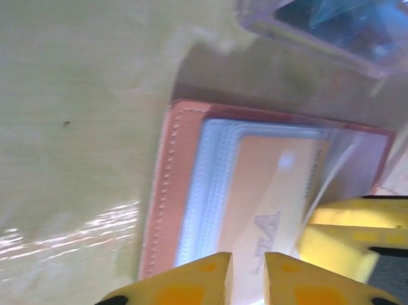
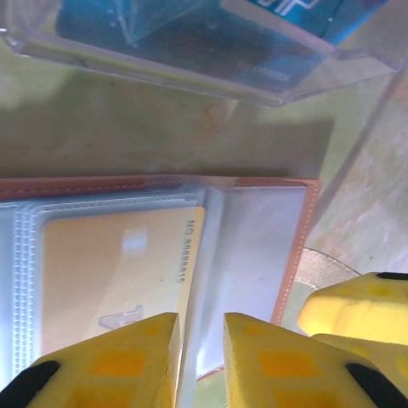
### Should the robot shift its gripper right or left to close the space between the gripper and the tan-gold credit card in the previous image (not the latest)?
Right.

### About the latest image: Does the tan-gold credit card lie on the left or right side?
Left.

